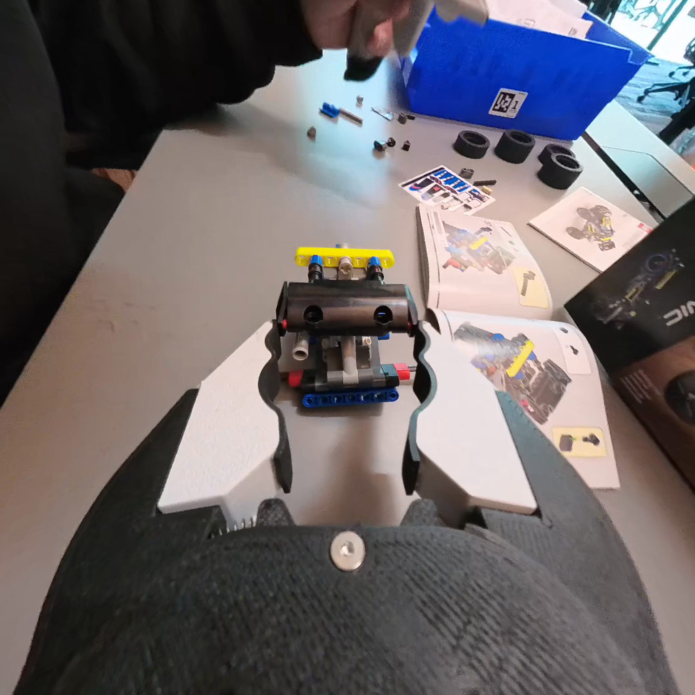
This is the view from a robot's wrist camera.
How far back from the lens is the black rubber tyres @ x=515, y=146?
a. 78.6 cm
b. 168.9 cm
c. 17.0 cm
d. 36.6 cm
d
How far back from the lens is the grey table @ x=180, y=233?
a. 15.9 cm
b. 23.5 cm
b
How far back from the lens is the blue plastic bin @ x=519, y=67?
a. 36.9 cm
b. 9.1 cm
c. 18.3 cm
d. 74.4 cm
a
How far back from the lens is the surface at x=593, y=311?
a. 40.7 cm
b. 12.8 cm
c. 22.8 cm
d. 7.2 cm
c
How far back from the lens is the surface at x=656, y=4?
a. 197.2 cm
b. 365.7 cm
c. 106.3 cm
b
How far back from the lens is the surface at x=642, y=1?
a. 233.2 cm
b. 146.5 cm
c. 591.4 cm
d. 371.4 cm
d
